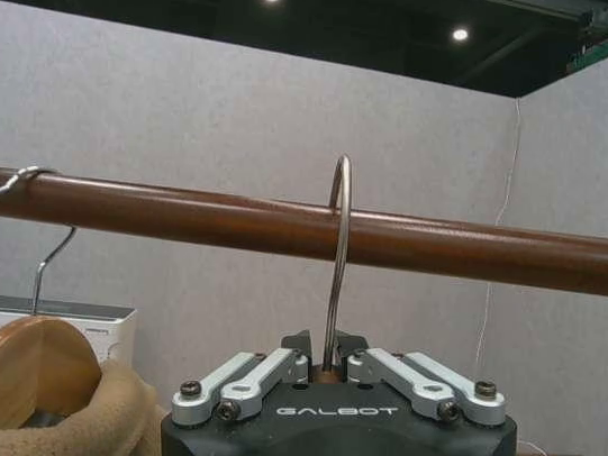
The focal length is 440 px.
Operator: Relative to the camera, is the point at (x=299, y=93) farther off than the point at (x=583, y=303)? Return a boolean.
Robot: true
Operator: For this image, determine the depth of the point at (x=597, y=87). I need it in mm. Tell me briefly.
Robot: About 1127 millimeters.
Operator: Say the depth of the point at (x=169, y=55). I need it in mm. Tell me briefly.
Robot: Roughly 1197 millimeters from the viewpoint.
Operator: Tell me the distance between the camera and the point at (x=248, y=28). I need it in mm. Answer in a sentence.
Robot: That's 3056 millimeters.
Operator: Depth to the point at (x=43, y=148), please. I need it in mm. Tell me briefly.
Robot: Estimated at 1140 millimeters.
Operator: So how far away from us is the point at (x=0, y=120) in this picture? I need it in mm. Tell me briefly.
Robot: About 1133 millimeters from the camera.
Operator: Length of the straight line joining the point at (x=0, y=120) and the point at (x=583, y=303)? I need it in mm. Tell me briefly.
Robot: ~1536 millimeters
